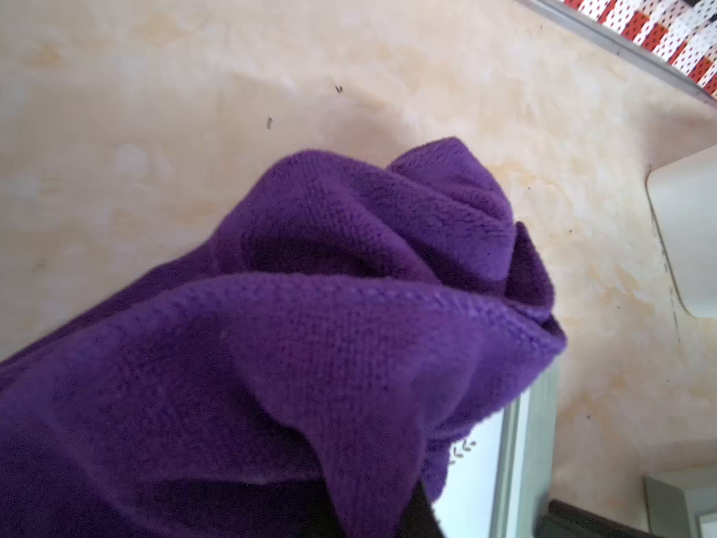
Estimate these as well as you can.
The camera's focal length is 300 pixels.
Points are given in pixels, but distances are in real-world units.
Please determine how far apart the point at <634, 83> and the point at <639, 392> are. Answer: 25.6 centimetres.
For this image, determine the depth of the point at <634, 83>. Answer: 27.0 centimetres.
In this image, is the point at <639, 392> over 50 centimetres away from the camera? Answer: No.
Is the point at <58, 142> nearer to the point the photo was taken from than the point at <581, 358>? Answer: Yes.
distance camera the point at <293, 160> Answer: 8.0 centimetres.
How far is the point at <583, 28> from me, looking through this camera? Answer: 26.0 centimetres.
